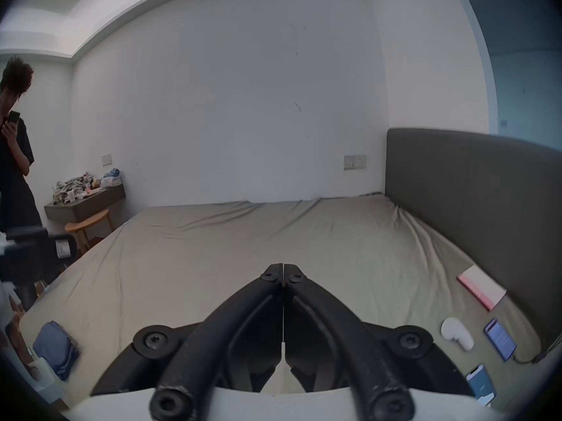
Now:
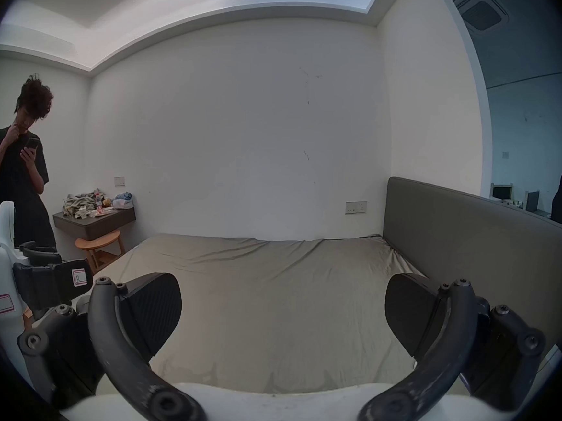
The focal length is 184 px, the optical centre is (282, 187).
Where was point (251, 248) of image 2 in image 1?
[244, 210]
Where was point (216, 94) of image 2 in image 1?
[199, 55]
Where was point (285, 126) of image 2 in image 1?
[273, 78]
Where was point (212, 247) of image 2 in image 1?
[203, 213]
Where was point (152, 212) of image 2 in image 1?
[140, 186]
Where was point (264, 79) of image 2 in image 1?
[249, 35]
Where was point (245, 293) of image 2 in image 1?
[238, 254]
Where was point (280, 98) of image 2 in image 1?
[267, 52]
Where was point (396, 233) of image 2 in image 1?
[401, 188]
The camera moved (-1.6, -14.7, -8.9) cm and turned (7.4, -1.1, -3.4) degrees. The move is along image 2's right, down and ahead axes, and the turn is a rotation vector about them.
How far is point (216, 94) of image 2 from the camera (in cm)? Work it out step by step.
In image 1: (199, 55)
Lens distortion: too large to triangulate
Depth ≈ 125.5 cm
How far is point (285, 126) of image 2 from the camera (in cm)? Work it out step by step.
In image 1: (273, 78)
Lens distortion: too large to triangulate
Depth ≈ 128.6 cm
